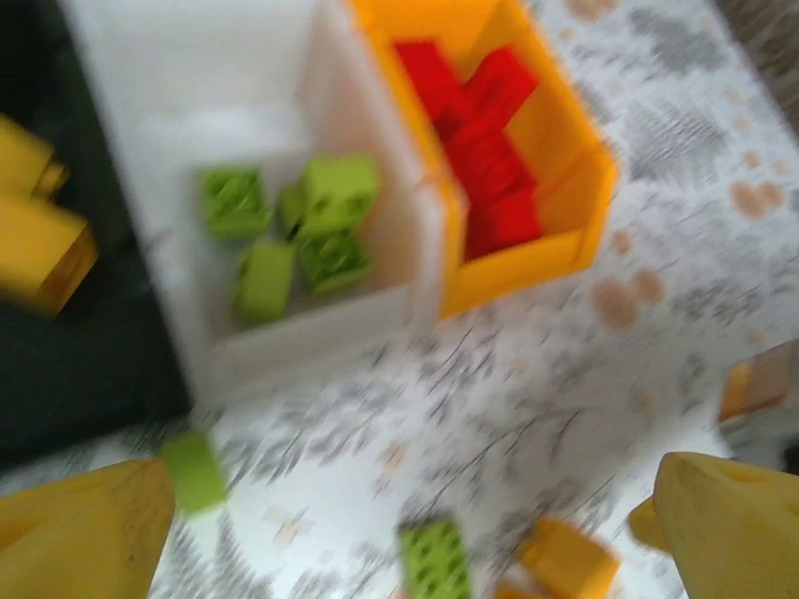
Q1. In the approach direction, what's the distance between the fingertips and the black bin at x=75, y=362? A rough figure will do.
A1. 112 mm

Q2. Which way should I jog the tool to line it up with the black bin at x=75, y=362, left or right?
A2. left

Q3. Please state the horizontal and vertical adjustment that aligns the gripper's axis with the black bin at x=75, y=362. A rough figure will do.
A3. left 149 mm, then down 47 mm

